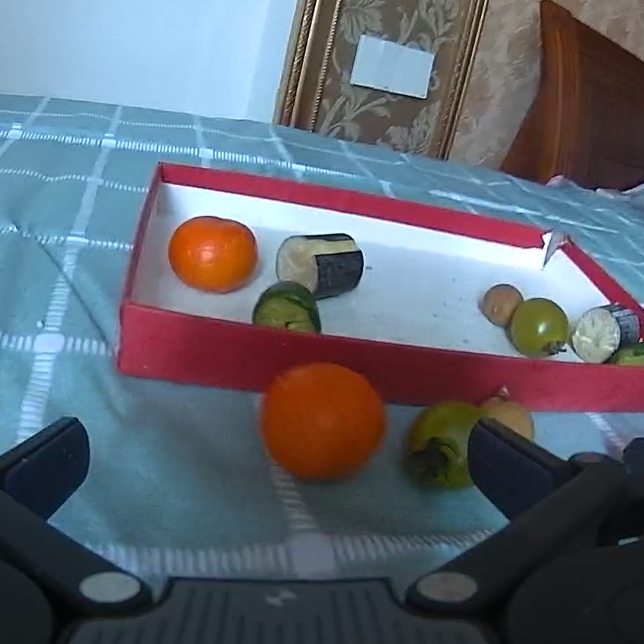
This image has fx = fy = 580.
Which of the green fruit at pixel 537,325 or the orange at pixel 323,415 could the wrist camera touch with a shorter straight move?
the orange
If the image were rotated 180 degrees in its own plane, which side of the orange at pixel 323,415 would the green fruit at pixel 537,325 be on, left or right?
left
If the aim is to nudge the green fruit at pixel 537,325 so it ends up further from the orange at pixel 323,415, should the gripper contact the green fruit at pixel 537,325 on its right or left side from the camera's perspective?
left
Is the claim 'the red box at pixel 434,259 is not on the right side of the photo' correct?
no
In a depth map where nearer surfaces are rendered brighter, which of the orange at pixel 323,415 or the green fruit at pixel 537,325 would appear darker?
the green fruit
